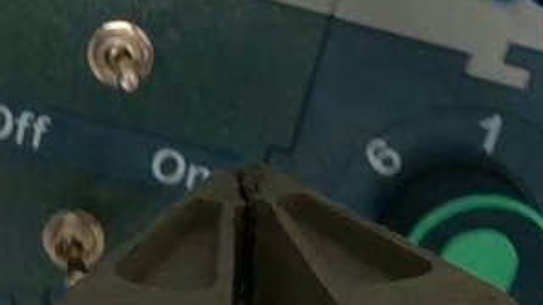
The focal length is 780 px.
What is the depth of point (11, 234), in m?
0.216
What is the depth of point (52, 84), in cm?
20.7
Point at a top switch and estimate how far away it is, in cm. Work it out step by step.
Location: (119, 55)
Endpoints: (95, 33), (145, 76)
Span in pixels = sqrt((145 - 95)^2 + (76 - 33)^2) = 66 px
True span ≈ 1.7 cm
Depth = focal length * true span / span in pixels = 780 * 1.7 / 66 = 20.1 cm
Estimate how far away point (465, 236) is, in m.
0.189
